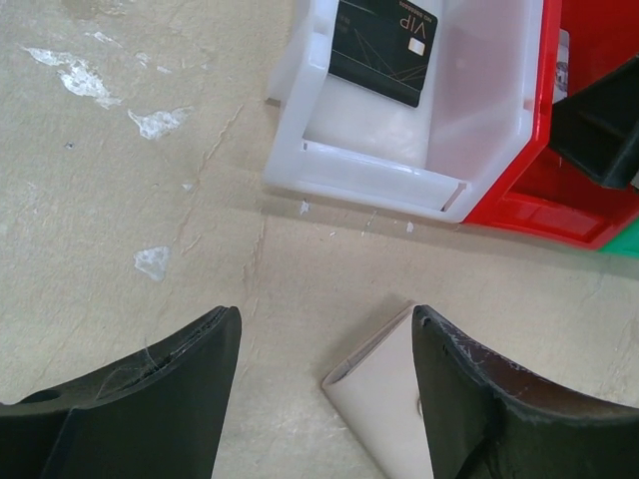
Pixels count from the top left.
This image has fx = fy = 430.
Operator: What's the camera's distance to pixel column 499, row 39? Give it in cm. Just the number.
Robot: 22.7
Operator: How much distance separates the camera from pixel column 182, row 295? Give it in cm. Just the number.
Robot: 22.2
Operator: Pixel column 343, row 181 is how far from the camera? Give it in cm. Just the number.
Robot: 21.8
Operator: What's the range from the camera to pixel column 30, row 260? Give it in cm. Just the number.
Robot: 20.0
